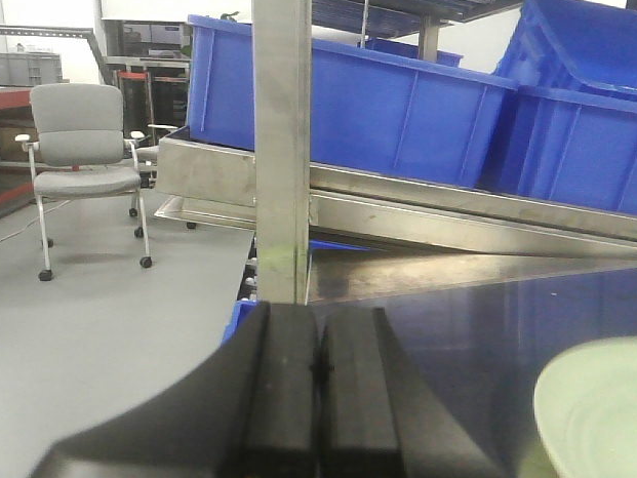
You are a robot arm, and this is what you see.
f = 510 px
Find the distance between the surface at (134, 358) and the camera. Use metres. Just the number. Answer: 2.093
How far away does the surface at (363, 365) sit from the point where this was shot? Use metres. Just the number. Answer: 0.092
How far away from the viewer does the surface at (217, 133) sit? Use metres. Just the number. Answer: 0.724
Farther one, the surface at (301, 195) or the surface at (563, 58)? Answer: surface at (563, 58)
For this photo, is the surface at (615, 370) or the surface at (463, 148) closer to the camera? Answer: surface at (615, 370)
